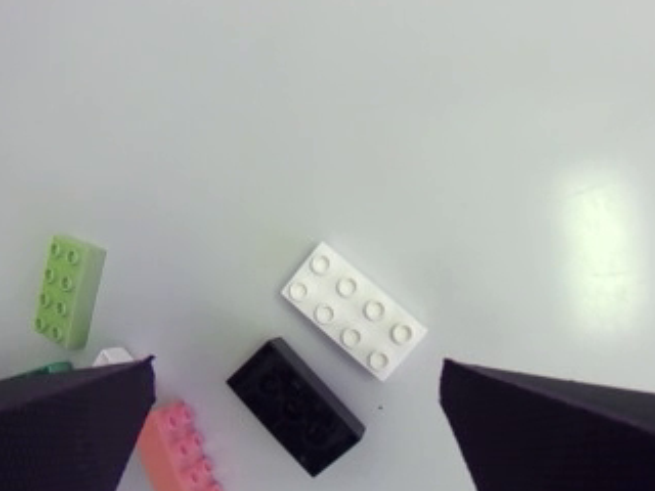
The large white brick @ 355,307 is approximately 3 centimetres in width.
The black brick @ 306,406 and the large white brick @ 355,307 sit about 5 centimetres from each other.
The actual length of the black brick @ 306,406 is close to 6 centimetres.
The camera depth at the black brick @ 306,406 is 21 centimetres.
